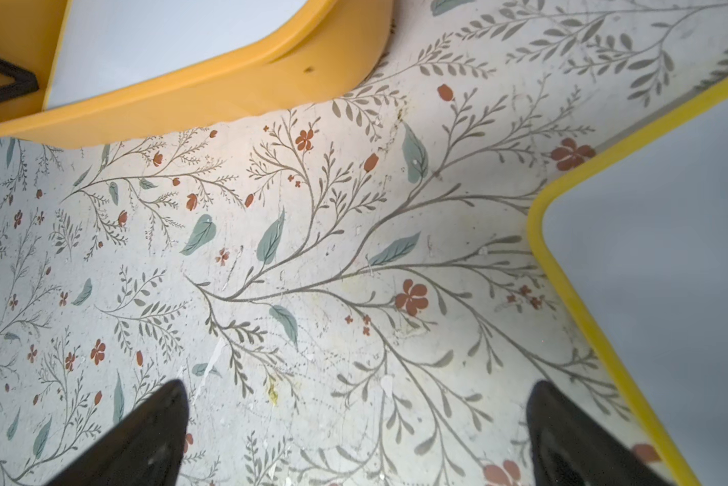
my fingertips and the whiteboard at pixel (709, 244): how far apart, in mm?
132 mm
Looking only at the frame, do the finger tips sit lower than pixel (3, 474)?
no
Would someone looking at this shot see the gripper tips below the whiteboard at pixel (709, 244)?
yes
